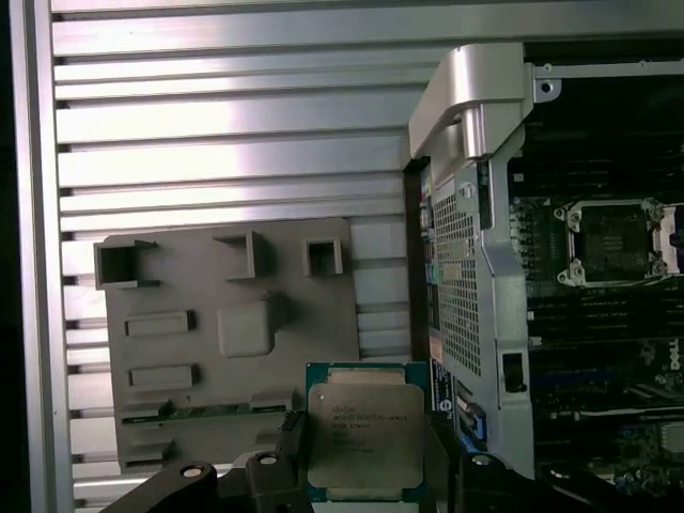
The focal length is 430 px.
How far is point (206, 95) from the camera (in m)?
0.381
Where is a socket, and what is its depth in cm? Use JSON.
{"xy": [616, 242], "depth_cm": 36.5}
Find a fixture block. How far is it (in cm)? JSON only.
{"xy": [223, 342], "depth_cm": 23.3}
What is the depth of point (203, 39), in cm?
38.1
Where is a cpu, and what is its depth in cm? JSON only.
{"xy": [362, 426], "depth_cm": 15.3}
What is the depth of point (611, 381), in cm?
34.6
